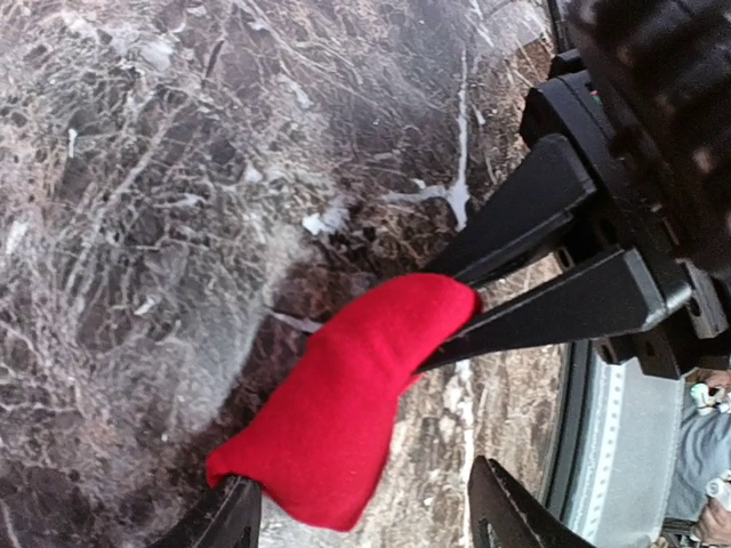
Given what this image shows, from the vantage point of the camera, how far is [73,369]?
0.078 meters

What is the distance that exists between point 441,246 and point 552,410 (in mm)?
126

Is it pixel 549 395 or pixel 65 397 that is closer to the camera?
pixel 65 397

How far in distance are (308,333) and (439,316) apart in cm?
4.2

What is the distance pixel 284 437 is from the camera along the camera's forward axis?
88mm

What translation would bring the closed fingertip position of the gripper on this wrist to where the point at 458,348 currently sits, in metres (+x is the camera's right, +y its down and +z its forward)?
(0.025, -0.035, 0.008)

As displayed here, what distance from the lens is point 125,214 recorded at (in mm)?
91

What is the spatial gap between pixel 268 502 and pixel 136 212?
9.1 centimetres

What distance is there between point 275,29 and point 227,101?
0.132ft

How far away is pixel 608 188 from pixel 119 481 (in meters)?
0.145

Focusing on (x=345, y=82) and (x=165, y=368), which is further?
(x=345, y=82)

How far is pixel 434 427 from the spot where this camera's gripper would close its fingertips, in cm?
5.9

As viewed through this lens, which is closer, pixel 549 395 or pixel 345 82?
pixel 345 82

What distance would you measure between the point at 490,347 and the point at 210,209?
8.5 centimetres

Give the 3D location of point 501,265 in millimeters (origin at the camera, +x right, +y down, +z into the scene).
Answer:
(40, -3, 103)

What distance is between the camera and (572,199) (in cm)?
8.5

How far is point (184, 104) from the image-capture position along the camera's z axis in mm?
103

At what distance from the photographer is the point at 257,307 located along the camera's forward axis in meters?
0.110

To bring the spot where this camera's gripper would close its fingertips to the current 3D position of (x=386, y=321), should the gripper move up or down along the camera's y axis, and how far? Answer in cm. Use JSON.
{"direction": "up", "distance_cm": 4.3}

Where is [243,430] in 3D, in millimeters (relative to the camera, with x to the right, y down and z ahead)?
(-28, 40, 92)

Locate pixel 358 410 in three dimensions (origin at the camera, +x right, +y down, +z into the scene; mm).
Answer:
(1, 32, 90)

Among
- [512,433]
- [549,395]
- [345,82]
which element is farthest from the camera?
[549,395]

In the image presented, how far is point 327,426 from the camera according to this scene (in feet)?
0.291

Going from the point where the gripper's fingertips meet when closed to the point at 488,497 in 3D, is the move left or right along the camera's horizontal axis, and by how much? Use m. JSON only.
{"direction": "right", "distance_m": 0.025}

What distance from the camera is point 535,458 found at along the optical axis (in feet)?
0.603

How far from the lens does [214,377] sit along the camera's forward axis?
100mm

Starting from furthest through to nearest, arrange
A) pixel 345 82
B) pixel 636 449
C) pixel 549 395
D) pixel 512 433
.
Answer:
pixel 636 449
pixel 549 395
pixel 512 433
pixel 345 82
